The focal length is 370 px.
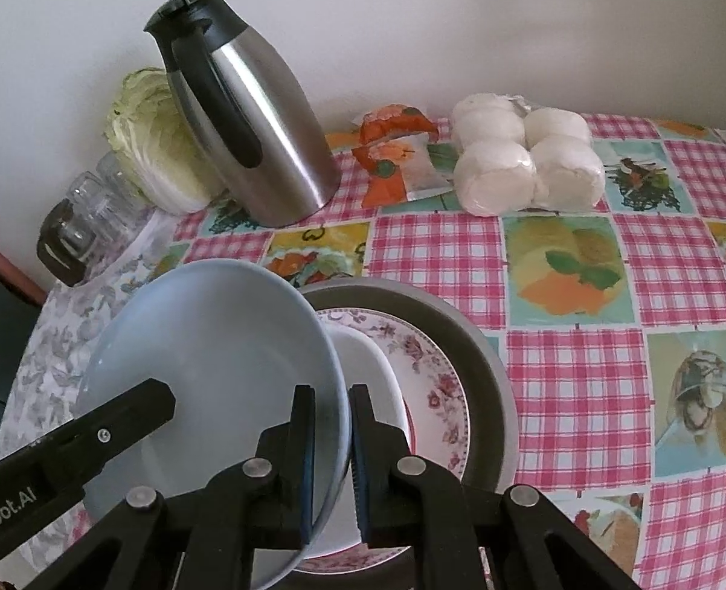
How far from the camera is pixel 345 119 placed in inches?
19.37

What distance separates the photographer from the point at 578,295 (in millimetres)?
272

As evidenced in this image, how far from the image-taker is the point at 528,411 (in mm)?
241

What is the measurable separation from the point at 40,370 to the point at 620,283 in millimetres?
769

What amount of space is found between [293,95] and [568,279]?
305 millimetres

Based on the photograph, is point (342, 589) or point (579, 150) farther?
point (579, 150)

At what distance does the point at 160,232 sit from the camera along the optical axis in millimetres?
486

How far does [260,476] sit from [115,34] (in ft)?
2.04

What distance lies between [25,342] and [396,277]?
4.916 ft

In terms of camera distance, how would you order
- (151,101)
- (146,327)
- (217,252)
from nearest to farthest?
(146,327) → (151,101) → (217,252)

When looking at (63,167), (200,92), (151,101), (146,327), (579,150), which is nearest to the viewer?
(146,327)

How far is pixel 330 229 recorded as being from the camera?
38.6 cm

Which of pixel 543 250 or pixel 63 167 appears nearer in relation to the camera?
pixel 543 250

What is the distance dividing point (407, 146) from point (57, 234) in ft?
1.77

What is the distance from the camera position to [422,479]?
72 millimetres

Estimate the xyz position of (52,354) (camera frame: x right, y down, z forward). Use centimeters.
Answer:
(-48.6, 9.5, 42.8)

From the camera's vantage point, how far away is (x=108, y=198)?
0.43m

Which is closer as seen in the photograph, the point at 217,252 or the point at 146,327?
the point at 146,327

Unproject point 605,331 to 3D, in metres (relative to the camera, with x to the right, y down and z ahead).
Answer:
(0.196, 0.028, 0.251)

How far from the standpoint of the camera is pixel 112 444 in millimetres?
96

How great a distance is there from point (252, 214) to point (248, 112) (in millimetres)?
139

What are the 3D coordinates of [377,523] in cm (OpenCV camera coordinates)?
(0.4, 4.6, 6.4)

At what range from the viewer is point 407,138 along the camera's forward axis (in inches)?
14.65
